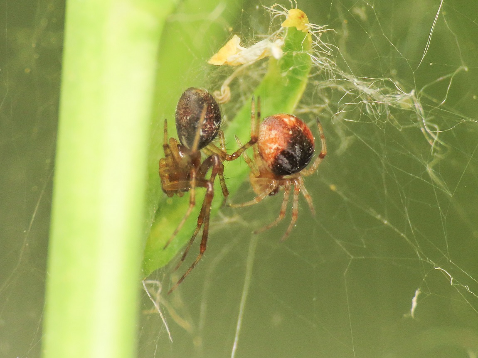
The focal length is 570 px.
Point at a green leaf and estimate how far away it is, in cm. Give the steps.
Pixel: (273, 102)
Edge pixels: (145, 274), (309, 35)
Size in the image = √((309 − 145)² + (274 − 35)²) = 290 px
True size ≈ 1.1 cm
Distance from the camera = focal length × true size / size in the image = 570 × 1.1 / 290 = 2.2 cm
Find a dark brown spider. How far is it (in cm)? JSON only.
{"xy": [192, 165], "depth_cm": 2.5}
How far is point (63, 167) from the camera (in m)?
0.017
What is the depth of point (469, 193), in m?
0.030
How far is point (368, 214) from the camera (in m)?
0.034
